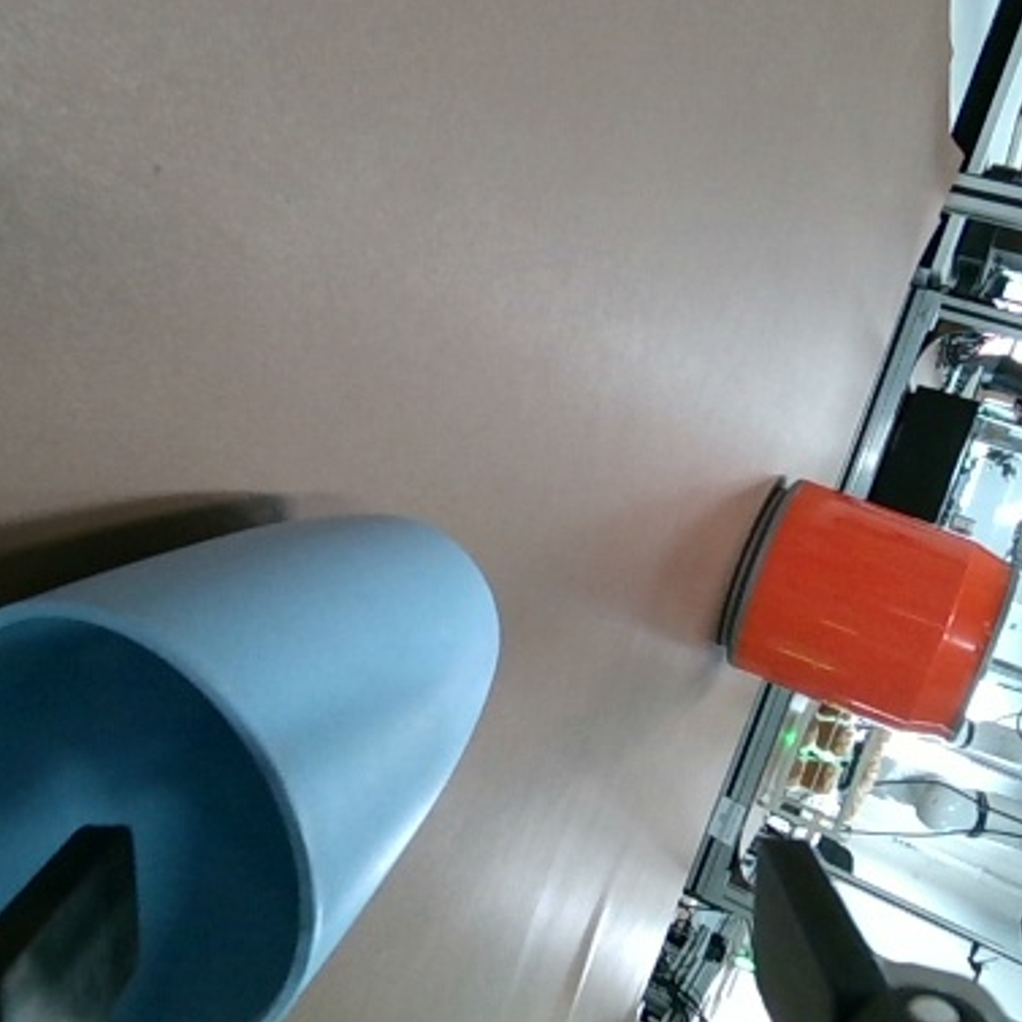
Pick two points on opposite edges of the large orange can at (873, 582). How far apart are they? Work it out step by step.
Physical span ≈ 16.5 cm
Edge pixels: (829, 701), (899, 516)
Span in the image = √((899 - 829)² + (701 - 516)²) = 198 px
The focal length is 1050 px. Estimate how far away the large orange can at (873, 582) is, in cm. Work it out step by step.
Distance from the camera = focal length · physical span / span in the image = 1050 · 16.5 / 198 = 87.5 cm
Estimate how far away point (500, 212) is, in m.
0.297
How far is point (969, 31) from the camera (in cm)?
104.7
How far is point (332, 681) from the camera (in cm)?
17.3
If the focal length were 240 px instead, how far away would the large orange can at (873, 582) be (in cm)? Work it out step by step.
Distance from the camera = focal length · physical span / span in the image = 240 · 16.5 / 198 = 20.0 cm
